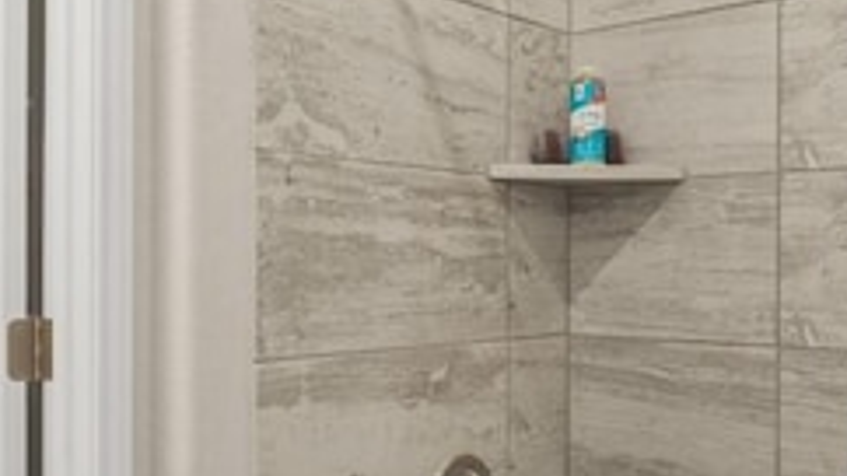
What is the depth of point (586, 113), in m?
1.986
